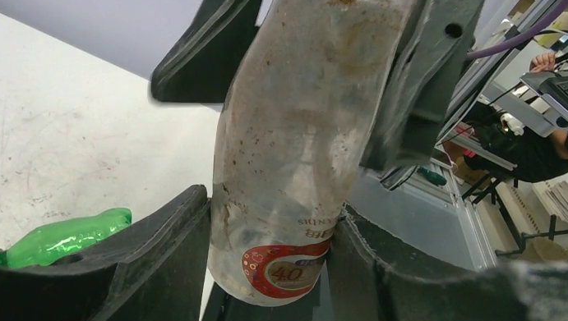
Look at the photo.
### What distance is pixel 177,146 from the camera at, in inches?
26

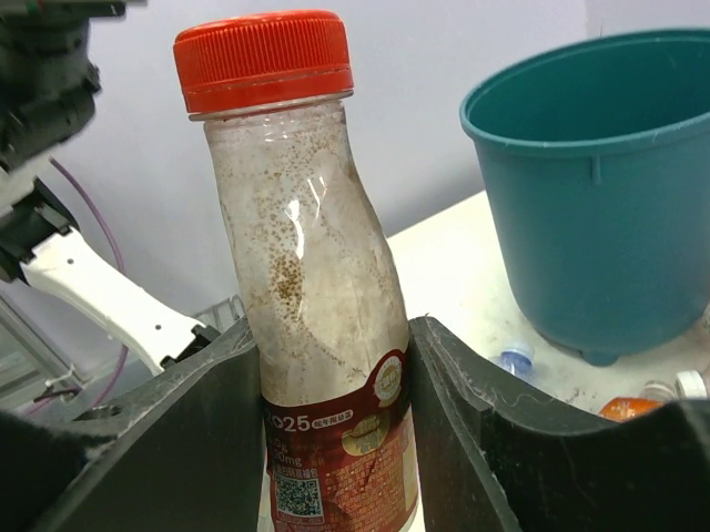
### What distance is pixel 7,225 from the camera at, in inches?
19

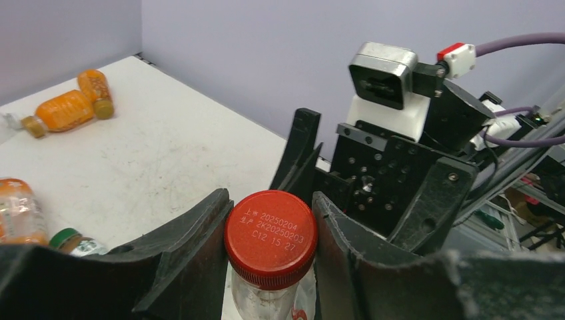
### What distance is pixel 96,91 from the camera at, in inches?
25

